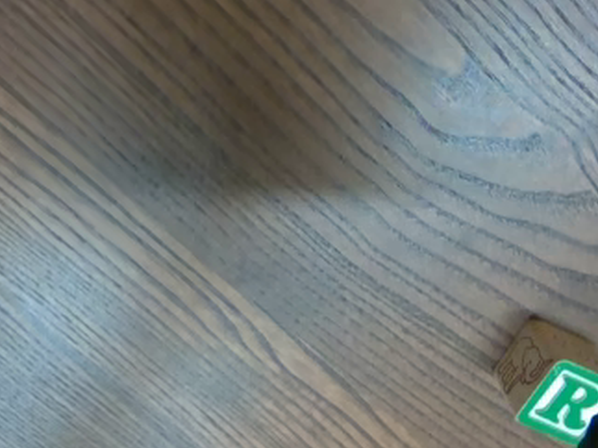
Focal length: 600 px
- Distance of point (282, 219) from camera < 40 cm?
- Yep
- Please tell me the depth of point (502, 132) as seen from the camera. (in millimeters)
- Maybe 221 mm.
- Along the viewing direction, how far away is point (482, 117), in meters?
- Roughly 0.219 m from the viewpoint.
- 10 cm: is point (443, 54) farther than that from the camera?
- Yep
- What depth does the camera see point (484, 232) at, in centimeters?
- The depth is 23.4 cm.
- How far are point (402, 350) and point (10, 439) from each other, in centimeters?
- My estimate is 18.7 cm.
